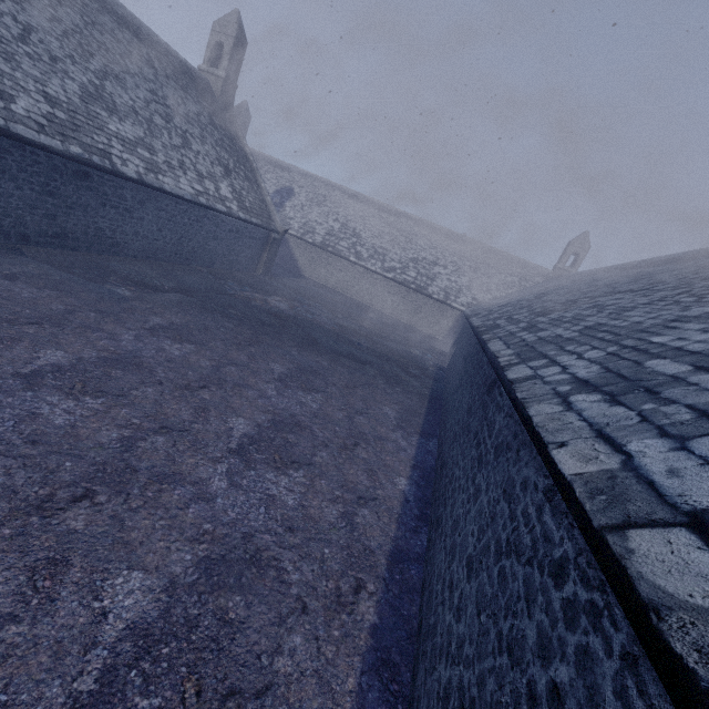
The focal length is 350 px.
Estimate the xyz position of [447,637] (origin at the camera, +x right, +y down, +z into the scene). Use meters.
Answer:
(0.85, 2.59, 3.25)

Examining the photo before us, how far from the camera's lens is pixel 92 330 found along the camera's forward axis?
741 centimetres

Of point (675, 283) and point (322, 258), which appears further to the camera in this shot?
point (322, 258)

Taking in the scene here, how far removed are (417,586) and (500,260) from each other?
32.6 meters

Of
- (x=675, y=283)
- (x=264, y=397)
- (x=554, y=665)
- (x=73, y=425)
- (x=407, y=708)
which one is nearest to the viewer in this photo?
(x=554, y=665)

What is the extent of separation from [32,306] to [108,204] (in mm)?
6478

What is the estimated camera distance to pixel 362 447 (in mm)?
7531

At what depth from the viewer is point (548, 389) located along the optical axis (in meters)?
3.88

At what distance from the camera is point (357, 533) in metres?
5.14

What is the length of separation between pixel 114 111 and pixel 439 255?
82.8ft

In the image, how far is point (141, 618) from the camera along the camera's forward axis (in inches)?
123

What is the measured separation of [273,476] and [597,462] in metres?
4.48

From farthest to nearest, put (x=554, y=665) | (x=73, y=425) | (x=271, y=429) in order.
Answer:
(x=271, y=429) → (x=73, y=425) → (x=554, y=665)

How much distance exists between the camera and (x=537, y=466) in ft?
10.3

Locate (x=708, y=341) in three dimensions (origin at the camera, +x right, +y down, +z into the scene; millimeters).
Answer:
(3695, -133, 3701)

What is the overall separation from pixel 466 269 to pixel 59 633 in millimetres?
32394

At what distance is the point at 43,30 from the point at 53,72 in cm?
157

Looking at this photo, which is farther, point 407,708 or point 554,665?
point 407,708

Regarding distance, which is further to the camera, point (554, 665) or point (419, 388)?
point (419, 388)

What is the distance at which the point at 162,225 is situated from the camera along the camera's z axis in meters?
14.4

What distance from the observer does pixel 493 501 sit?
147 inches

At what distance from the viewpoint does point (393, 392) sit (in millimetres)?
11695

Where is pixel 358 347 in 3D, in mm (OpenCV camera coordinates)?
(169, -313, 15430)
